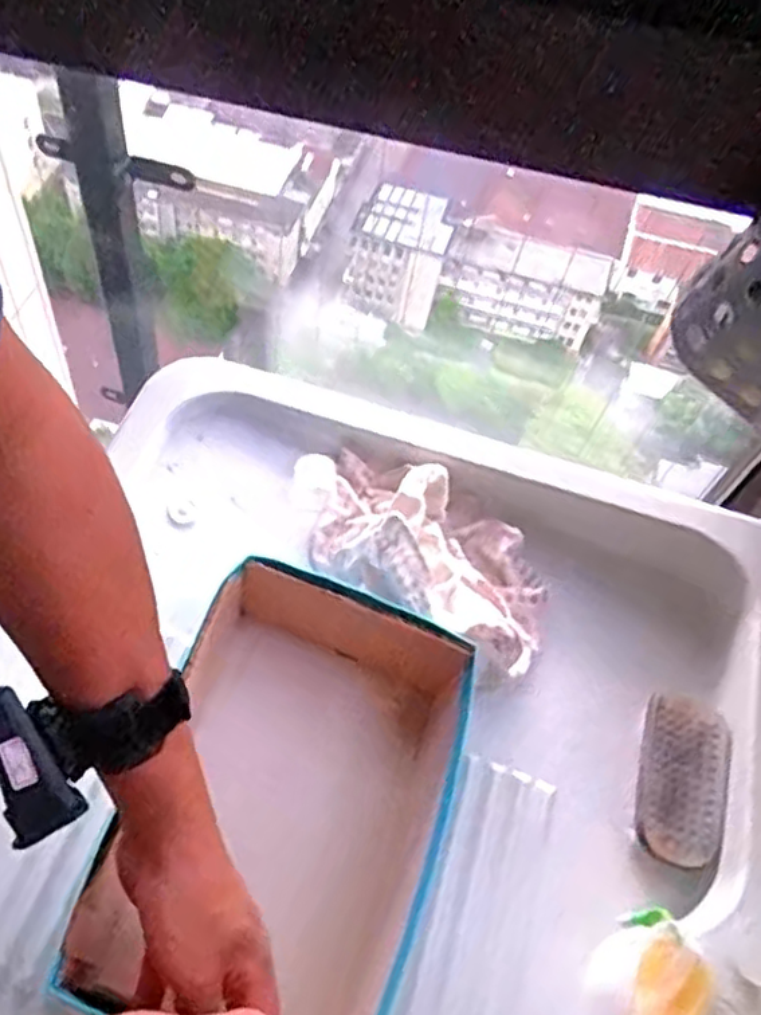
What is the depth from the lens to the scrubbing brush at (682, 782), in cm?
59.6
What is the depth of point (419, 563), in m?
0.62
